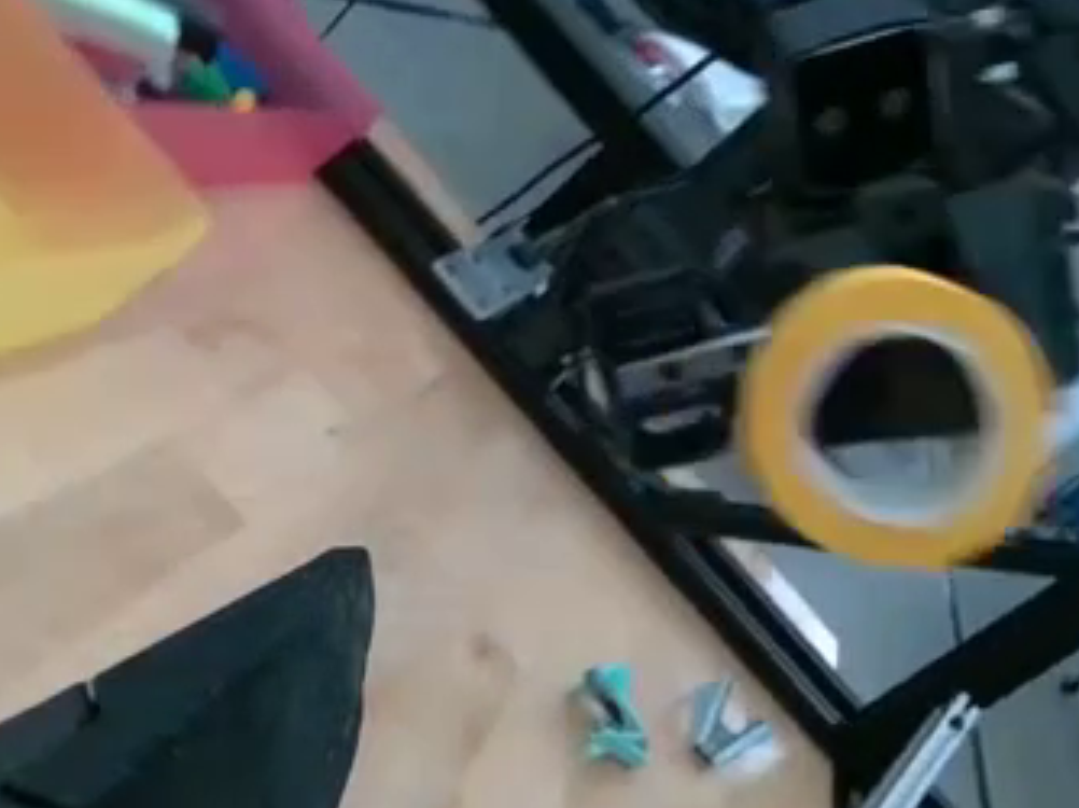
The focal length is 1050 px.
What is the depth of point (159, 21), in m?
0.523
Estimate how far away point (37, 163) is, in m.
0.434
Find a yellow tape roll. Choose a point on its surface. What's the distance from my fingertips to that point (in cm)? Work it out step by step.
Where the fingertips would meet: pixel (722, 580), depth ≈ 11.0 cm
Yellow tape roll: pixel (864, 305), depth ≈ 20.5 cm
Forward = object depth − fingertip depth = 20.5 − 11.0 = 9.5 cm
Right of the fingertips ≈ 3.7 cm
Down from the fingertips ≈ -3.7 cm
Distance = √(forward² + right² + down²) = √(9.5² + 3.7² + (-3.7)²) = 10.8 cm
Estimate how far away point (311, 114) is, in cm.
59.2
